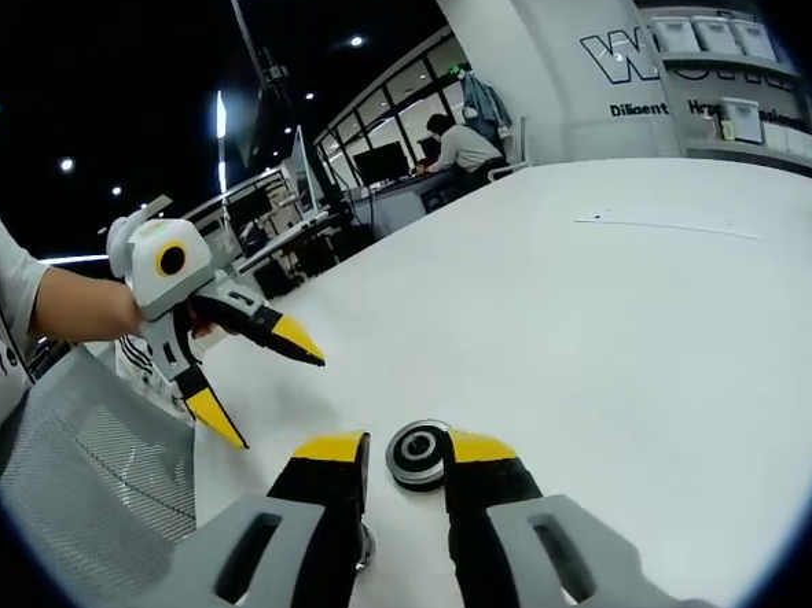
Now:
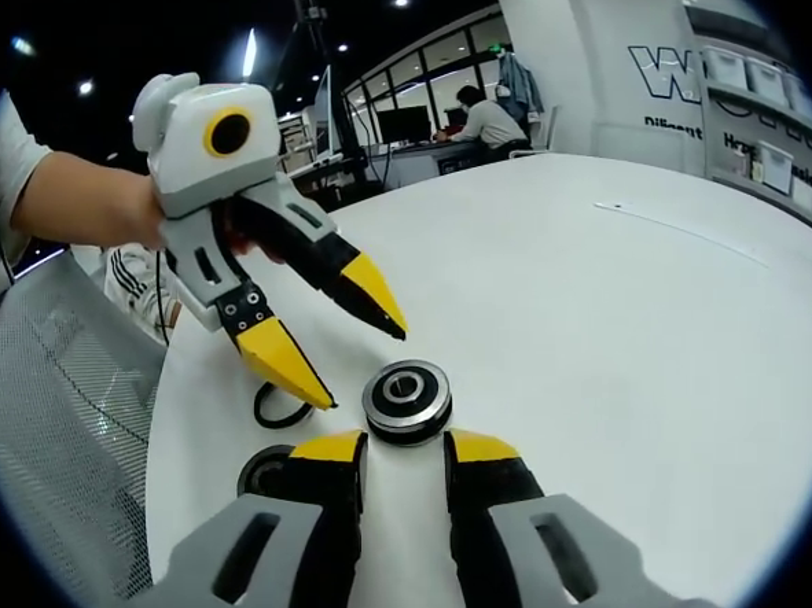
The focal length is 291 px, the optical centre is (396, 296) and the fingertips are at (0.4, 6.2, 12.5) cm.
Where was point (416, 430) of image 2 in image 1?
[432, 481]
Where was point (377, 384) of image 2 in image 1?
[396, 445]
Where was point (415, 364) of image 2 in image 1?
[426, 423]
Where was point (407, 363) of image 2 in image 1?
[419, 423]
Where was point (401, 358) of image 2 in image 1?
[414, 419]
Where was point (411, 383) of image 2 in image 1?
[424, 441]
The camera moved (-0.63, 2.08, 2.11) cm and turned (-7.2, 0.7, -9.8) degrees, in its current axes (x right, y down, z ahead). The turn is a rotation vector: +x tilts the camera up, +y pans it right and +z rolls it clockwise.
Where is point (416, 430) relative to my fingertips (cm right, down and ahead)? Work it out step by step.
In image 1: (432, 481)
Lens distortion: too large to triangulate
Depth ~ 11.6 cm
Right of the camera ~ 0.9 cm
Down from the camera ~ 5.8 cm
Offset = (right, down, depth) - fingertips = (0.9, 5.8, 11.6) - (0.4, 6.2, 12.5) = (0.5, -0.4, -0.9) cm
If I closed now, would that point be between the fingertips? yes
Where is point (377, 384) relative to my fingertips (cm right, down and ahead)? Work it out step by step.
In image 1: (396, 445)
Lens distortion: too large to triangulate
Depth ~ 13.7 cm
Right of the camera ~ -0.9 cm
Down from the camera ~ 4.3 cm
Offset = (right, down, depth) - fingertips = (-0.9, 4.3, 13.7) - (0.4, 6.2, 12.5) = (-1.3, -1.9, 1.2) cm
If I closed now, would that point be between the fingertips? no
